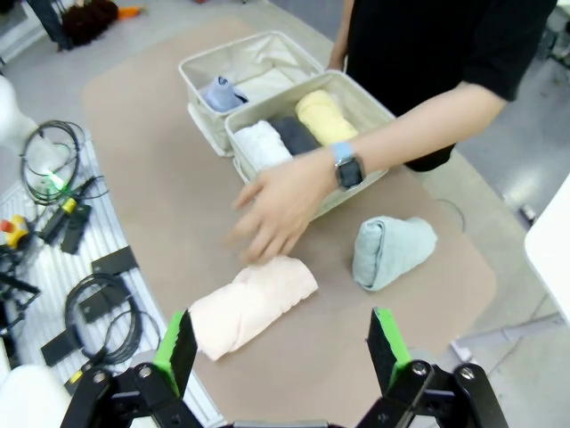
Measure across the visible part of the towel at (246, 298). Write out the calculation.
Physical span ≈ 9.5 cm
Edge pixels: (234, 280), (266, 327)
Span in the image = √((266 - 234)² + (327 - 280)²) = 57 px
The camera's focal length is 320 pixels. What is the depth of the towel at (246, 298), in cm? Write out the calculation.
Depth = focal length · physical span / span in the image = 320 · 9.5 / 57 = 53.3 cm
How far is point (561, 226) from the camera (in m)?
0.630
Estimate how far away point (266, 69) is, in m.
0.810
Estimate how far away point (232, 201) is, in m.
0.662
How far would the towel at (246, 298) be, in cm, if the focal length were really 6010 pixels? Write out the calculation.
Depth = focal length · physical span / span in the image = 6010 · 9.5 / 57 = 1001.7 cm
